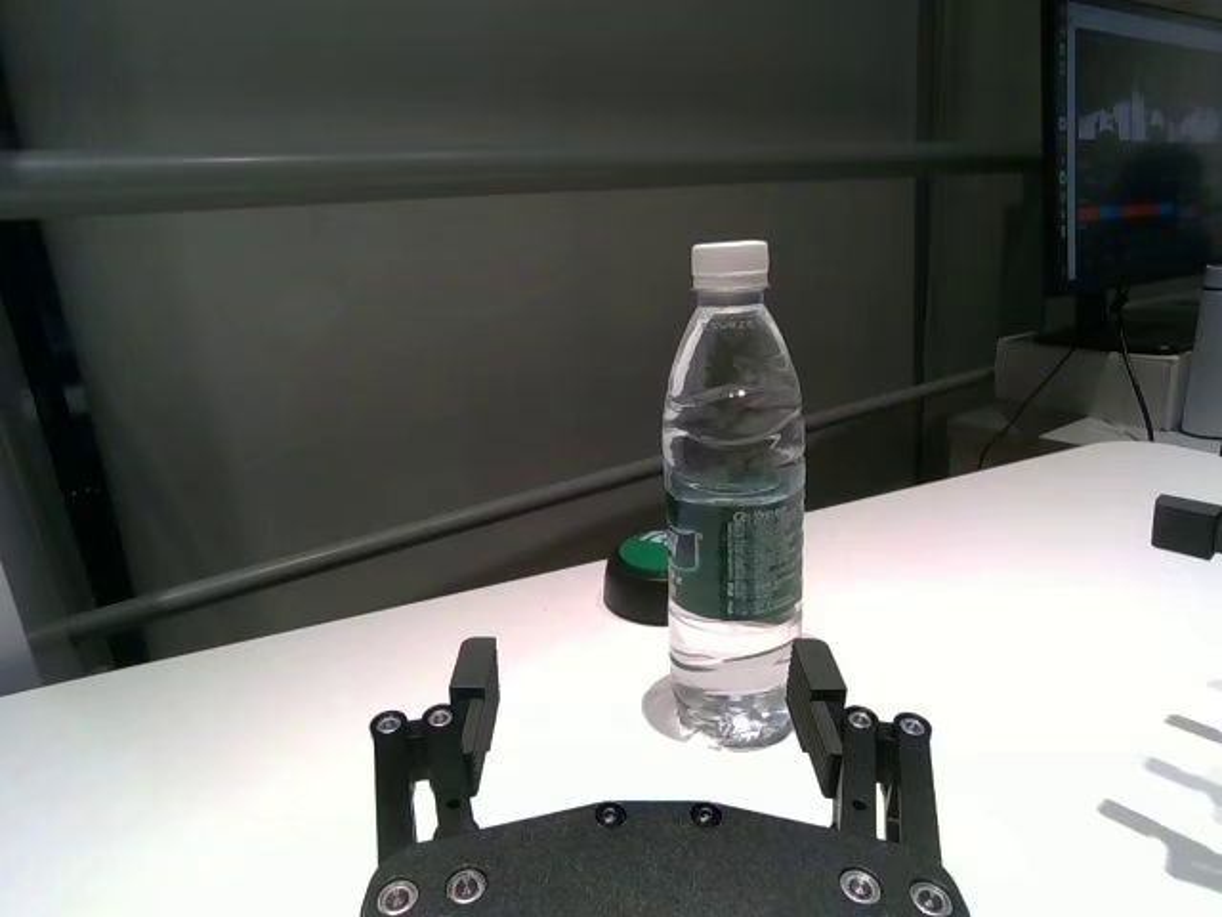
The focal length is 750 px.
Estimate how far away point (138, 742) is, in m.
0.384
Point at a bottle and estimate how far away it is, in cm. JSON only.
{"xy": [732, 421], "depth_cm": 29.7}
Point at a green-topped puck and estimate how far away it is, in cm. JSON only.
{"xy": [634, 583], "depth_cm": 46.0}
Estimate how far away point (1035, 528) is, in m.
0.556
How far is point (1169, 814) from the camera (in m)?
0.288
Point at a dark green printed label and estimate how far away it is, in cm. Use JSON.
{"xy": [736, 554], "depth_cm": 30.8}
